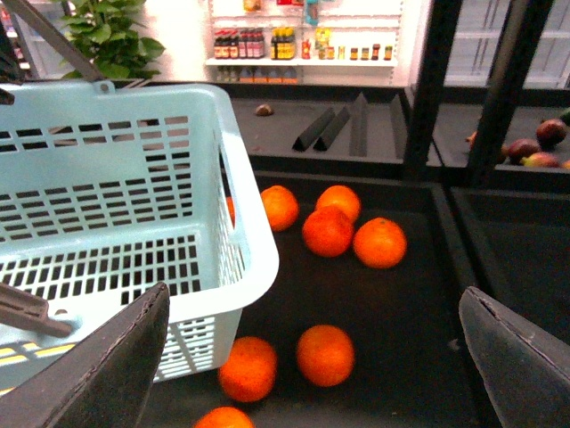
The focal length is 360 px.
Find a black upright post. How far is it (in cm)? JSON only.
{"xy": [427, 88], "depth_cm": 71.1}
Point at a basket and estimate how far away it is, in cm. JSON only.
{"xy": [240, 232], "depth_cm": 25.5}
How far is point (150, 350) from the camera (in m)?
0.087
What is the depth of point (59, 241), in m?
0.456
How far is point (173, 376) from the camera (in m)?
0.367
